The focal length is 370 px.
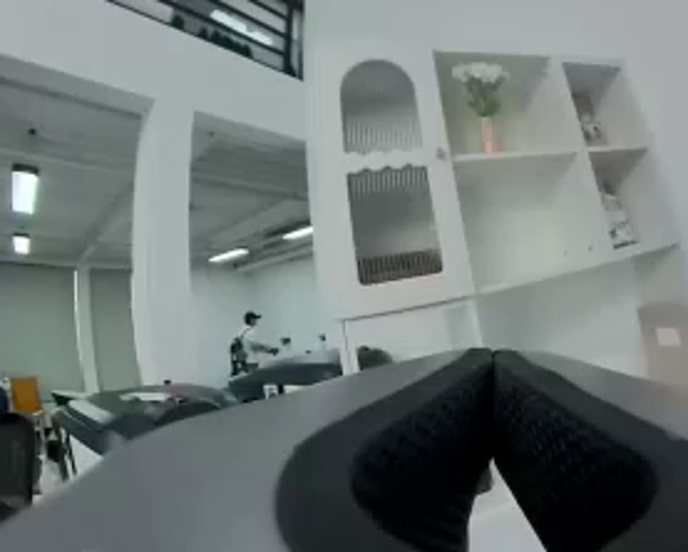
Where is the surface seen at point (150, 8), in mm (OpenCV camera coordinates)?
(-1315, -1480, 1971)

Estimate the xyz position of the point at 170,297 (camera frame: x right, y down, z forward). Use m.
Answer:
(-0.822, 0.121, 1.890)

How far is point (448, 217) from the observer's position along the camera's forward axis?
806 mm

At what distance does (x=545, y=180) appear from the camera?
3.332 ft

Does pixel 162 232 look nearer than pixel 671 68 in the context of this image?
No

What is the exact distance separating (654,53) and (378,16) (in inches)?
62.65

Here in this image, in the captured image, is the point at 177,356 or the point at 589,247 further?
the point at 177,356

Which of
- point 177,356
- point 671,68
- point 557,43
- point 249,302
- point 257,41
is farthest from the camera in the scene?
point 249,302

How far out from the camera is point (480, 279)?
3.447 ft

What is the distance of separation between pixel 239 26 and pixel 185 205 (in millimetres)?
1441

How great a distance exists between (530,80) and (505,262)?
596 millimetres

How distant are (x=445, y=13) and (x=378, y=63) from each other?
43.27 inches

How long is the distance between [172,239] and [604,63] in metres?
2.01

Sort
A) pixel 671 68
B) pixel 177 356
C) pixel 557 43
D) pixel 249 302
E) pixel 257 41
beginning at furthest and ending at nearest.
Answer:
pixel 249 302 → pixel 257 41 → pixel 177 356 → pixel 557 43 → pixel 671 68

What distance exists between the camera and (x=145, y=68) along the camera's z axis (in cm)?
176.7

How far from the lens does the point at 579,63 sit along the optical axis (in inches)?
33.09

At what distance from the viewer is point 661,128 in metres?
0.82

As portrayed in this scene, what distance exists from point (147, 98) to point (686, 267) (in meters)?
2.41

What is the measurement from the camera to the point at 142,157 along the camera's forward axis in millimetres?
1927

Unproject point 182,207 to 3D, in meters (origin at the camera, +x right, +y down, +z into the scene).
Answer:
(-0.817, -0.306, 1.941)

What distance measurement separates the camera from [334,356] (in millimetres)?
1685

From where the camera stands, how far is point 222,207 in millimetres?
4455

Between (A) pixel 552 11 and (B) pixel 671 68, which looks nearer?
(B) pixel 671 68
